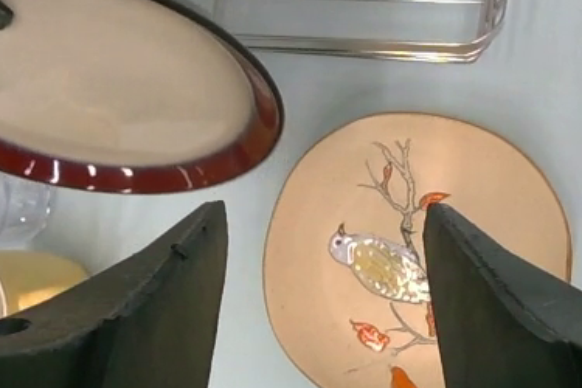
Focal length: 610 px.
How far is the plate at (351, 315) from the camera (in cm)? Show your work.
Real size ≈ 20.4 cm
Edge pixels: (307, 375), (501, 138)
Size in pixels = sqrt((501 - 307)^2 + (375 - 138)^2) = 306 px
Depth = focal length * real size / size in pixels = 610 * 20.4 / 306 = 40.7 cm
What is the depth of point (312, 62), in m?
0.453
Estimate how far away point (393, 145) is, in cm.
41.7
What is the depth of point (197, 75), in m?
0.287
